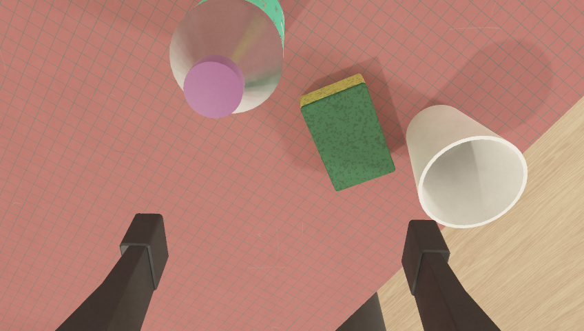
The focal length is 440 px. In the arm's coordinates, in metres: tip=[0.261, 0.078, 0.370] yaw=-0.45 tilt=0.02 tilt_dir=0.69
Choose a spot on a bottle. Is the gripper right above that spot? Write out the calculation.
Bottle: pixel (228, 54)
Going straight down, the gripper lands at: (287, 33)
Offset right in the image ≈ -0.031 m
Offset up in the image ≈ 0.023 m (as if seen from straight overhead; perspective puts the point's pixel below the landing spot)
Image right, in the arm's axes = (cos(yaw), sin(yaw)) = (cos(-0.45), sin(-0.45)) = (0.900, -0.435)
Image up, in the arm's axes = (-sin(yaw), cos(yaw)) = (0.435, 0.900)
Move = offset right × image right + offset up × image up = -0.031 × (0.900, -0.435) + 0.023 × (0.435, 0.900) = (-0.018, 0.034) m
Goal = tip + move = (0.261, 0.078) + (-0.018, 0.034) = (0.243, 0.112) m
Length of the move = √((-0.018)² + 0.034²) = 0.038 m
Lined up (within 0.02 m)? 0.038 ≥ 0.02, so no
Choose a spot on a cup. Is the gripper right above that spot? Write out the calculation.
Cup: pixel (464, 169)
Going straight down, the gripper lands at: (287, 33)
Offset right in the image ≈ 0.171 m
Offset up in the image ≈ -0.117 m
Image right, in the arm's axes = (cos(yaw), sin(yaw)) = (cos(-0.45), sin(-0.45)) = (0.900, -0.435)
Image up, in the arm's axes = (-sin(yaw), cos(yaw)) = (0.435, 0.900)
Move = offset right × image right + offset up × image up = 0.171 × (0.900, -0.435) + (-0.117) × (0.435, 0.900) = (0.103, -0.180) m
Goal = tip + move = (0.261, 0.078) + (0.103, -0.180) = (0.364, -0.102) m
Length of the move = √(0.103² + (-0.180)²) = 0.207 m
Lined up (within 0.02 m)? 0.207 ≥ 0.02, so no
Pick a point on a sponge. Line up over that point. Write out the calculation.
Sponge: pixel (347, 132)
Going straight down, the gripper lands at: (287, 33)
Offset right in the image ≈ 0.056 m
Offset up in the image ≈ -0.081 m
Image right, in the arm's axes = (cos(yaw), sin(yaw)) = (cos(-0.45), sin(-0.45)) = (0.900, -0.435)
Image up, in the arm's axes = (-sin(yaw), cos(yaw)) = (0.435, 0.900)
Move = offset right × image right + offset up × image up = 0.056 × (0.900, -0.435) + (-0.081) × (0.435, 0.900) = (0.015, -0.097) m
Goal = tip + move = (0.261, 0.078) + (0.015, -0.097) = (0.276, -0.019) m
Length of the move = √(0.015² + (-0.097)²) = 0.098 m
Lined up already (within 0.02 m)? 0.098 ≥ 0.02, so no
